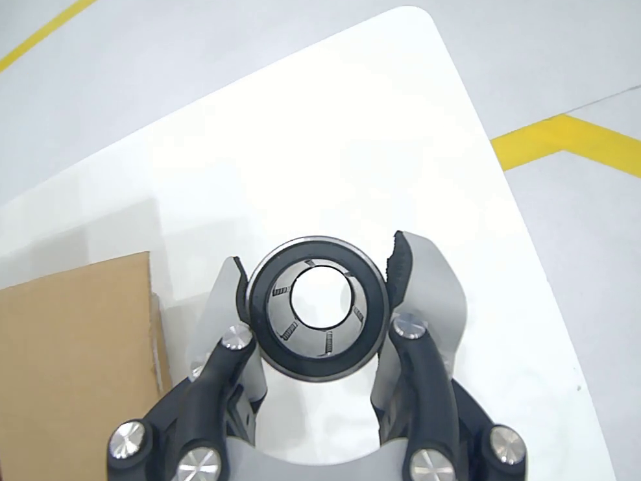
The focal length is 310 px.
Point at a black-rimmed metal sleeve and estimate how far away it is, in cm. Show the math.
Location: (373, 317)
Edge pixels: (318, 236), (318, 382)
Apparent size = 382 - 236 = 146 px
Real size ≈ 4.9 cm
Depth = focal length * real size / apparent size = 310 * 4.9 / 146 = 10.4 cm
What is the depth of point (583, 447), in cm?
22.9
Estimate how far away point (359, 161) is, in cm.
29.4
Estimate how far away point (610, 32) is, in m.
0.779
